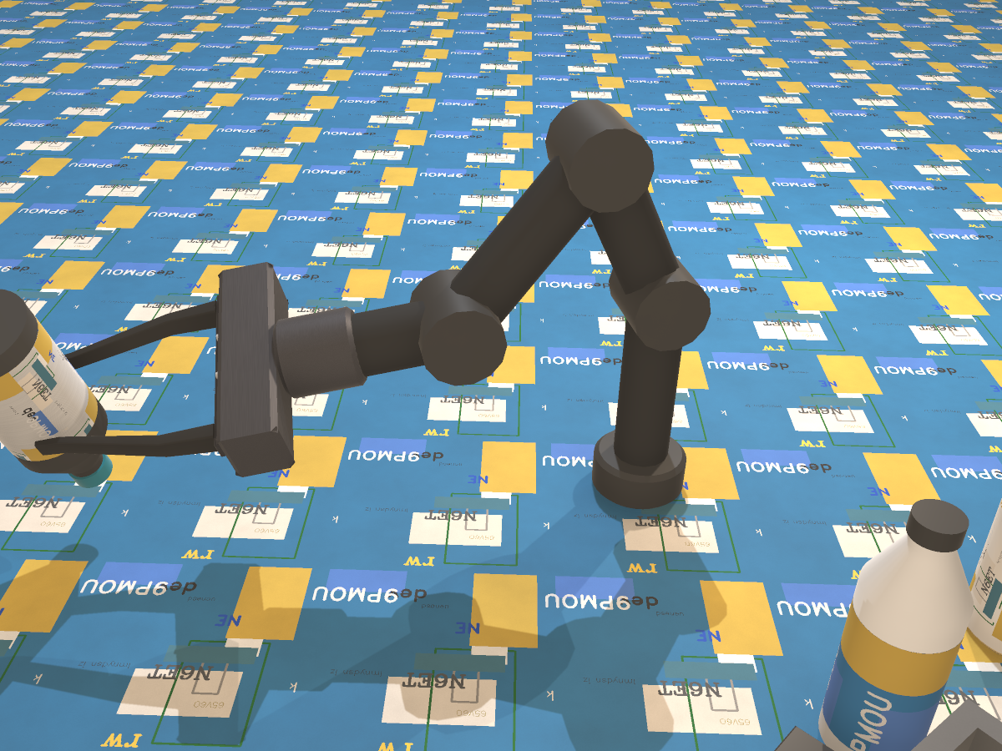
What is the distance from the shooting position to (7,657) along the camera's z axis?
2.258 feet

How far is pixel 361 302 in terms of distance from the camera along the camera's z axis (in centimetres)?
113.4

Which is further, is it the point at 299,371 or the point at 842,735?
the point at 299,371

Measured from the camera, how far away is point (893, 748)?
607 millimetres

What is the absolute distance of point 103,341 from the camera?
72.9 cm

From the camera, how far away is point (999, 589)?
0.69 meters

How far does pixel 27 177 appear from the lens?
1435 millimetres

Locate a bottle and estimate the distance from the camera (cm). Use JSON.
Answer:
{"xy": [44, 398], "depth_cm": 66.4}

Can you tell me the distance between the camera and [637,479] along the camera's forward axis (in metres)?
0.82

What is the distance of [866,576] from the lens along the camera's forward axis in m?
0.58

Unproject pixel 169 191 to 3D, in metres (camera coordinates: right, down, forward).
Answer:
(-0.463, -0.257, 1.400)

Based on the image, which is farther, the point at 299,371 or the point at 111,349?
the point at 111,349

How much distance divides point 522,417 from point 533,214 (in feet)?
1.00

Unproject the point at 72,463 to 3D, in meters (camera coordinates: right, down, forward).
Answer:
(-0.305, 0.063, 0.713)

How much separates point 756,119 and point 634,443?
108.5 cm

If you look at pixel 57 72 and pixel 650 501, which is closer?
pixel 650 501

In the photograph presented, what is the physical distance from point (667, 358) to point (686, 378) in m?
0.24

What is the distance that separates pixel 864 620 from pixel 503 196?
3.086 ft
